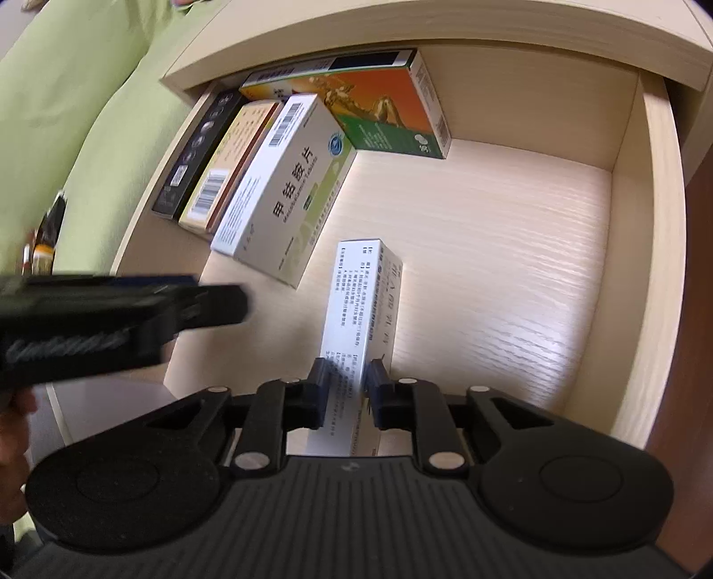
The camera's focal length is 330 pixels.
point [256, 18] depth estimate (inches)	6
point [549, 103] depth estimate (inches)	5
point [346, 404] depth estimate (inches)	5
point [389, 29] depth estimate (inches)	5
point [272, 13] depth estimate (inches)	6
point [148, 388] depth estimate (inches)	10
